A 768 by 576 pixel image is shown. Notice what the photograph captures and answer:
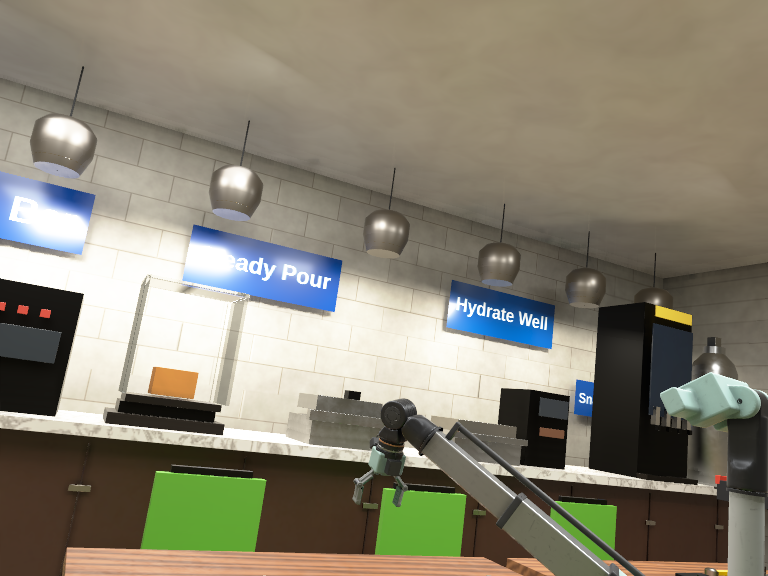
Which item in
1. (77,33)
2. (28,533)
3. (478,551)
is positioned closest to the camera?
(28,533)

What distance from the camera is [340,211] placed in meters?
5.29

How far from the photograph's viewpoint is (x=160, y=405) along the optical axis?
3247 mm

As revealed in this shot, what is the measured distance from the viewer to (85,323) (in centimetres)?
430.1

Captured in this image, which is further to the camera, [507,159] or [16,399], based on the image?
[507,159]

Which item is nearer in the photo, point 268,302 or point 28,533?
point 28,533

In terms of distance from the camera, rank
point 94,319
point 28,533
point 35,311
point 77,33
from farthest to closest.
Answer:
point 94,319 → point 77,33 → point 35,311 → point 28,533

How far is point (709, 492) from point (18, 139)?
5.82 metres

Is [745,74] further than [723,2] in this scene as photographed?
Yes

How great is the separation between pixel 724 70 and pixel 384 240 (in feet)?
7.95

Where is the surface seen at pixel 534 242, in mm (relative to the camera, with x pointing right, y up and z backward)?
(1545, 467, -6226)

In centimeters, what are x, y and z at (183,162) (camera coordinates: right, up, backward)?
(-156.7, 98.1, -474.0)

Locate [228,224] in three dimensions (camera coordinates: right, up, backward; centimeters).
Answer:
(-124.1, 50.7, -484.0)

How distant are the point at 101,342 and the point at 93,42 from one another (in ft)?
6.58

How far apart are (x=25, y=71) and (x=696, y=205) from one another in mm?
5028

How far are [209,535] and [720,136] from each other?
363.5cm

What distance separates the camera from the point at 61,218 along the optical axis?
425.3 centimetres

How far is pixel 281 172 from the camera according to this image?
16.705 ft

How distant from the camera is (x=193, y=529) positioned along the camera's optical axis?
260.5cm

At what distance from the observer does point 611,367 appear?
5.12 metres

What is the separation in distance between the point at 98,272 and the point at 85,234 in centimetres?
28.3

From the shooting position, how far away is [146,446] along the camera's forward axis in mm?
3166

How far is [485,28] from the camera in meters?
3.01
